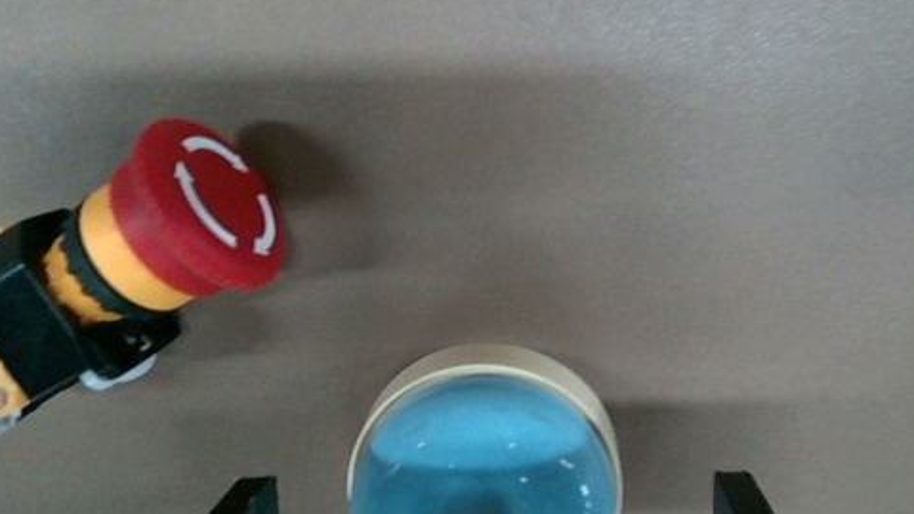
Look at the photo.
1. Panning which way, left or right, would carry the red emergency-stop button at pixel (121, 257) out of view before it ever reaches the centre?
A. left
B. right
B
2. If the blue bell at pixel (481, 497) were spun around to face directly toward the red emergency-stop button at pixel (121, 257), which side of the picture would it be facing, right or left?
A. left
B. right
A
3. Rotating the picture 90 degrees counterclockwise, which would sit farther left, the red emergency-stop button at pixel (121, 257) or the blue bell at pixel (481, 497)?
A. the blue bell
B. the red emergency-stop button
B
